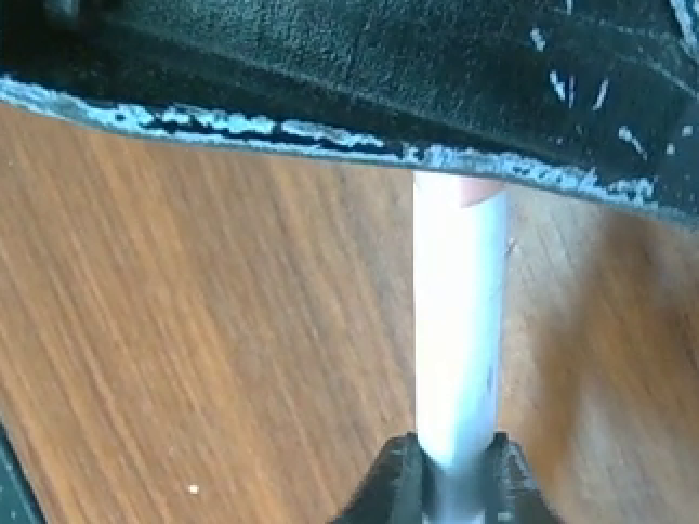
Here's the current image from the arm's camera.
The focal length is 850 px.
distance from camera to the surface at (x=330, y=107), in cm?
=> around 8.7cm
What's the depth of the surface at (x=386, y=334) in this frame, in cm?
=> around 19.8cm
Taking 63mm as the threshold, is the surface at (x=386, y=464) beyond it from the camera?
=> yes
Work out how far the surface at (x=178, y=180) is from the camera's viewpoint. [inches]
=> around 8.7in
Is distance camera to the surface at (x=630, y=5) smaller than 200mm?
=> yes
